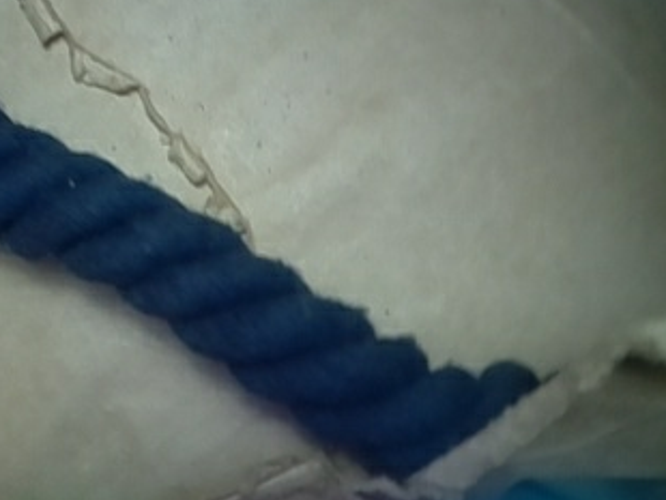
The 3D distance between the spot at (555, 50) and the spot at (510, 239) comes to 0.031 metres.
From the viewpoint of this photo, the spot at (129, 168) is 0.115 metres away.
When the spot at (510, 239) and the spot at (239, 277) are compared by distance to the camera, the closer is the spot at (239, 277).
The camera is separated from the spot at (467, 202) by 0.118 metres.
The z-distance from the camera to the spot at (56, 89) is 0.115 metres.
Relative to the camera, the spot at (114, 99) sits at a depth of 0.116 metres.
